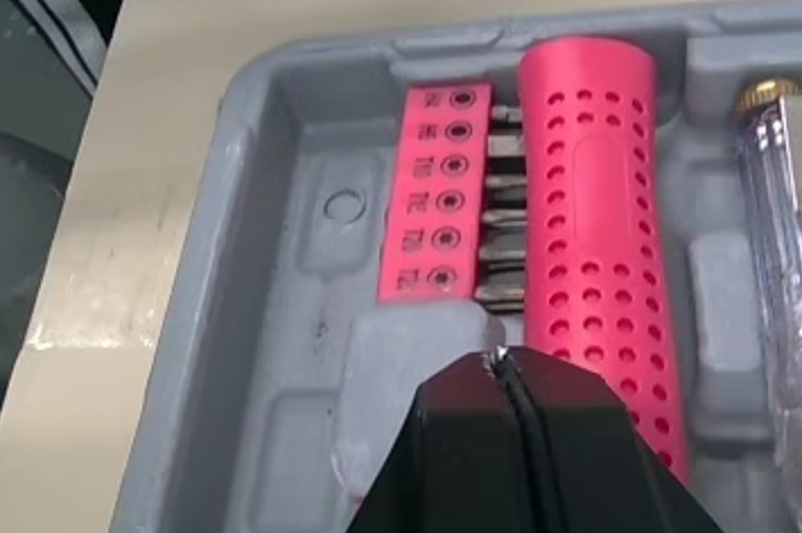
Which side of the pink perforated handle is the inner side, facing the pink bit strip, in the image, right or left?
Left
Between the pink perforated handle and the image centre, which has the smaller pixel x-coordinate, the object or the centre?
The centre
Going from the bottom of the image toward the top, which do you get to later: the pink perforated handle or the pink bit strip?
The pink bit strip
